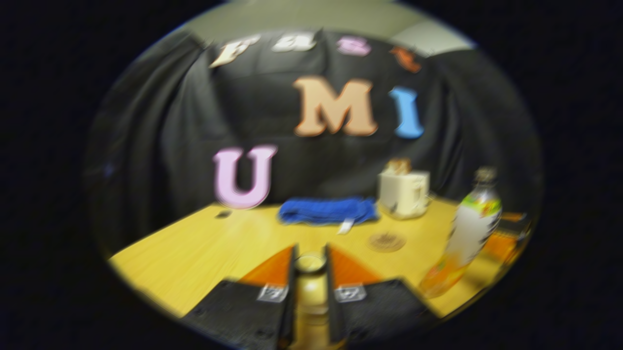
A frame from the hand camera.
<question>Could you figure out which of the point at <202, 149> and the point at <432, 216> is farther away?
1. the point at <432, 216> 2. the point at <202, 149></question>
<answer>2.</answer>
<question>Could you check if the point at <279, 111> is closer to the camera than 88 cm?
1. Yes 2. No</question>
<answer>1.</answer>
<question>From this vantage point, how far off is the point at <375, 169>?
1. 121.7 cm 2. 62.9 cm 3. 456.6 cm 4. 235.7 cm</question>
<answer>2.</answer>
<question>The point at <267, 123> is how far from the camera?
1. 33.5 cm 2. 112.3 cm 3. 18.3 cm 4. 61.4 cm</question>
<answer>4.</answer>
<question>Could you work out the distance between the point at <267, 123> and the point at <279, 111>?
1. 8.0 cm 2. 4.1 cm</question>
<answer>1.</answer>
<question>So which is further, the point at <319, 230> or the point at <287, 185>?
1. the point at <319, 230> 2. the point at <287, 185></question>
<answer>2.</answer>
